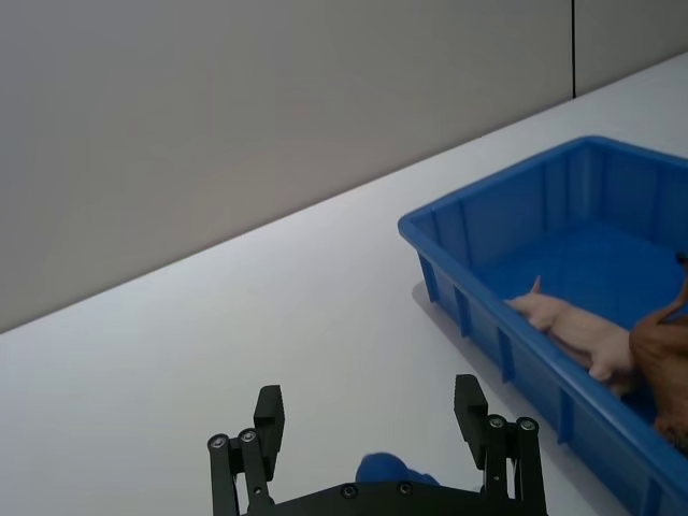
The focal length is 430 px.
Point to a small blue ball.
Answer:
(387,469)

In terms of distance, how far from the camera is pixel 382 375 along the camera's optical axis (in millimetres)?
288

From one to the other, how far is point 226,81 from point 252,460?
0.41 m

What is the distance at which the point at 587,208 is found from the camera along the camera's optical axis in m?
0.34

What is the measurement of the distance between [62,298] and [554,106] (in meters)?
0.68

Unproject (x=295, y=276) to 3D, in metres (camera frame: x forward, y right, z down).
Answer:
(0.408, -0.049, 0.024)

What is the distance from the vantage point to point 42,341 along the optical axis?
1.414ft

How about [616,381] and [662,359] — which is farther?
[616,381]

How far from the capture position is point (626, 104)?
0.53 metres

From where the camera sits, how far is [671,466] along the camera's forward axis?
0.443 feet

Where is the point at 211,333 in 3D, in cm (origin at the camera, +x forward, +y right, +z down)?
(36.9, -11.7, 7.2)

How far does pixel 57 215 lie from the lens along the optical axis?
0.46 meters

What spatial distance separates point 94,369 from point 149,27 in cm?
32.6

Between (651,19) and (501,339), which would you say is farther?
(651,19)

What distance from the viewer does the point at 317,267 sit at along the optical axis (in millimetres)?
412

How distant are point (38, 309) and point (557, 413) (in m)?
0.54

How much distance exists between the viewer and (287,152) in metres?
0.51

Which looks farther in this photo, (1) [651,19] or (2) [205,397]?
(1) [651,19]
